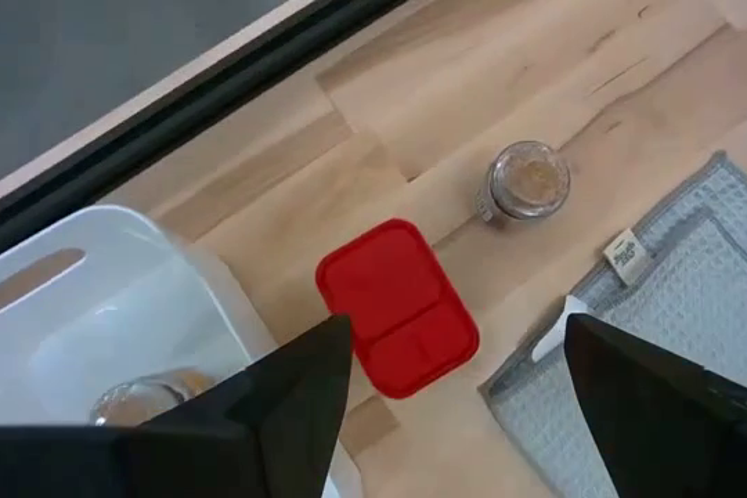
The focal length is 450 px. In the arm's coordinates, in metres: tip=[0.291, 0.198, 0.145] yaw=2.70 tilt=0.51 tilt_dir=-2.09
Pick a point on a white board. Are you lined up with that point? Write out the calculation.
White board: pixel (57, 299)
Spot straight below the gripper: (439, 329)
Error right in the picture ≈ -0.187 m
Error up in the picture ≈ 0.014 m
Picture right, in the arm's axes = (cos(yaw), sin(yaw)) = (cos(2.70), sin(2.70)) = (-0.904, 0.427)
Picture up, in the arm's axes = (-sin(yaw), cos(yaw)) = (-0.427, -0.904)
Move = error right * picture right + error up * picture up = -0.187 * (-0.904, 0.427) + 0.014 * (-0.427, -0.904) = (0.163, -0.093) m
New position = tip + move = (0.291, 0.198) + (0.163, -0.093) = (0.454, 0.105) m
Distance to move = sqrt(0.163^2 + (-0.093)^2) = 0.188 m
Lined up (within 0.02 m)? 0.188 >= 0.02, so no
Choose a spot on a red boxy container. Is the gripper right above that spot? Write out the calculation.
Red boxy container: pixel (394, 305)
Spot straight below the gripper: (439, 329)
Error right in the picture ≈ -0.018 m
Error up in the picture ≈ 0.009 m
Picture right, in the arm's axes = (cos(yaw), sin(yaw)) = (cos(2.70), sin(2.70)) = (-0.904, 0.427)
Picture up, in the arm's axes = (-sin(yaw), cos(yaw)) = (-0.427, -0.904)
Move = error right * picture right + error up * picture up = -0.018 * (-0.904, 0.427) + 0.009 * (-0.427, -0.904) = (0.012, -0.016) m
New position = tip + move = (0.291, 0.198) + (0.012, -0.016) = (0.303, 0.182) m
Distance to move = sqrt(0.012^2 + (-0.016)^2) = 0.02000 m
Lined up (within 0.02 m)? 0.02000 >= 0.02, so no
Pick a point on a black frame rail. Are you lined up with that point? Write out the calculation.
Black frame rail: pixel (181, 118)
Spot straight below the gripper: (439, 329)
Error right in the picture ≈ -0.140 m
Error up in the picture ≈ 0.116 m
Picture right, in the arm's axes = (cos(yaw), sin(yaw)) = (cos(2.70), sin(2.70)) = (-0.904, 0.427)
Picture up, in the arm's axes = (-sin(yaw), cos(yaw)) = (-0.427, -0.904)
Move = error right * picture right + error up * picture up = -0.140 * (-0.904, 0.427) + 0.116 * (-0.427, -0.904) = (0.077, -0.165) m
New position = tip + move = (0.291, 0.198) + (0.077, -0.165) = (0.368, 0.033) m
Distance to move = sqrt(0.077^2 + (-0.165)^2) = 0.182 m
Lined up (within 0.02 m)? 0.182 >= 0.02, so no
